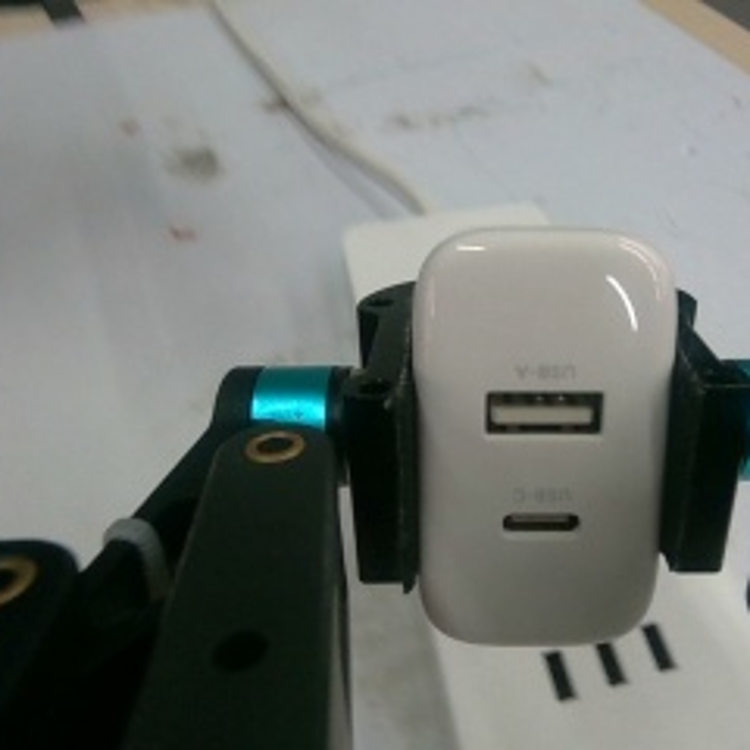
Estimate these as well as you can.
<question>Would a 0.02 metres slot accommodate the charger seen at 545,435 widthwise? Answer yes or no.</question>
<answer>no</answer>
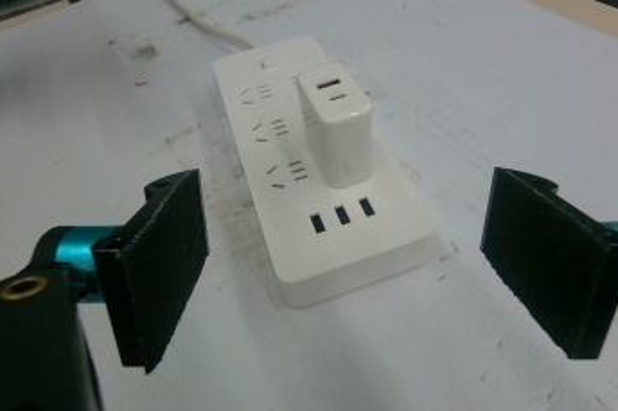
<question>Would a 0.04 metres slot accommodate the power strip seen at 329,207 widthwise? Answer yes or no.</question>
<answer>no</answer>
